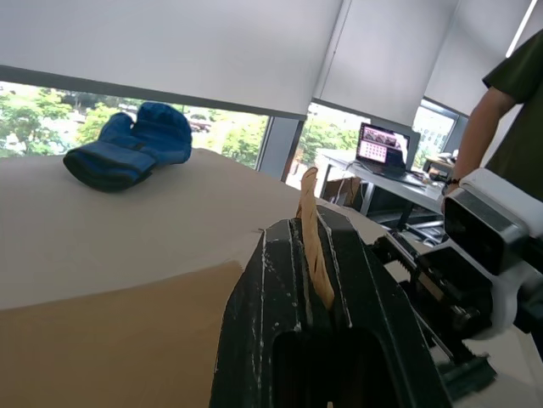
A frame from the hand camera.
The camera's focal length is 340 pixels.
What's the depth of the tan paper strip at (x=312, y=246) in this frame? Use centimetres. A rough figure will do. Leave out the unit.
7
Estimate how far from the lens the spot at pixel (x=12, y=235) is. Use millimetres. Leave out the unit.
333
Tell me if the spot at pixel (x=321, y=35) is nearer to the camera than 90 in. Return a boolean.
True
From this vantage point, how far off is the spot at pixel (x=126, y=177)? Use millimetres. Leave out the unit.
491
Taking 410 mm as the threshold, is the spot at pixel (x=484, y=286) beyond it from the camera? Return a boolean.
False
